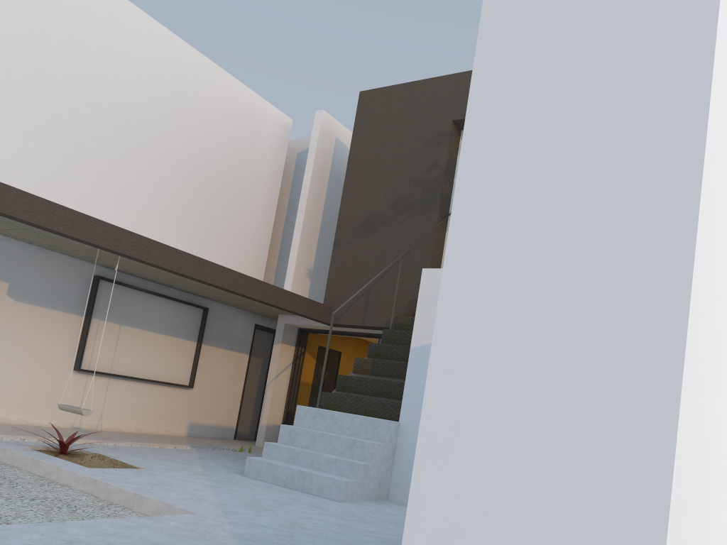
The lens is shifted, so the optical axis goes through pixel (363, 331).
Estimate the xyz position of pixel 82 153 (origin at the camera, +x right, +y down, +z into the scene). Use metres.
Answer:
(-3.64, -2.31, 8.13)

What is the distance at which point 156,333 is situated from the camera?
30.3 ft

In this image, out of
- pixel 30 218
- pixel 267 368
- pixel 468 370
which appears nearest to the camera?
pixel 468 370

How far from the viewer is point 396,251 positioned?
8.97 meters

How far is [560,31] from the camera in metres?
1.31

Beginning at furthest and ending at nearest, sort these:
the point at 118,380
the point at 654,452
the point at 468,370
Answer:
1. the point at 118,380
2. the point at 468,370
3. the point at 654,452

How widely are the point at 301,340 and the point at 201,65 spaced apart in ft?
15.0

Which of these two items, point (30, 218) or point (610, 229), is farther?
point (30, 218)

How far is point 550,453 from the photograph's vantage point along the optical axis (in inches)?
45.6

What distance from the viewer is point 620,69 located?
48.2 inches

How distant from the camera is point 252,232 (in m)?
10.7

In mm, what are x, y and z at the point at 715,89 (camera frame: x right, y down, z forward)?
(655, -452, 1167)

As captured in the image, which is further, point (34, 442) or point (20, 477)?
point (34, 442)

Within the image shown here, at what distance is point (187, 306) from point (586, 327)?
9.06m

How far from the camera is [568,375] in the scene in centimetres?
117

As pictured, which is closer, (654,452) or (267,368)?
(654,452)

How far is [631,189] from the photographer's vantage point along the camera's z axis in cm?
117

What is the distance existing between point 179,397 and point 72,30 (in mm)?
5182

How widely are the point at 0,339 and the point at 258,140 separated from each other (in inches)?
209

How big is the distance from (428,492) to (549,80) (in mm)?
890

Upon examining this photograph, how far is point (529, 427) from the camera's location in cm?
119

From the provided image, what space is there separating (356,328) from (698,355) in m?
8.33

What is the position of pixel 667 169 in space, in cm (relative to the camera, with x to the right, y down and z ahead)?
(55, -29, 114)
